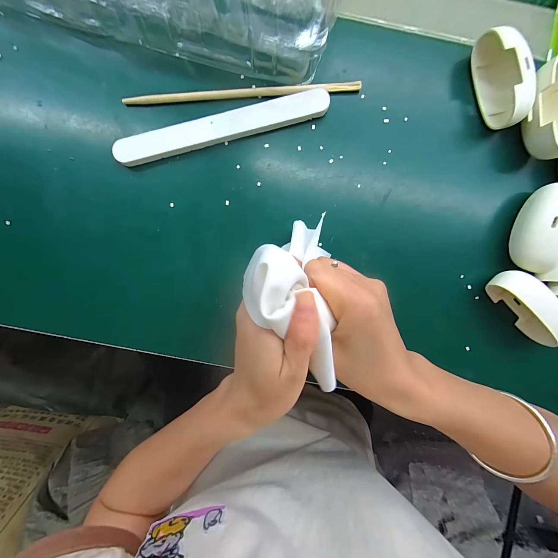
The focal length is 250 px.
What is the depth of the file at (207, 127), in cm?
20.0
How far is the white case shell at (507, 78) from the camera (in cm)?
18.9
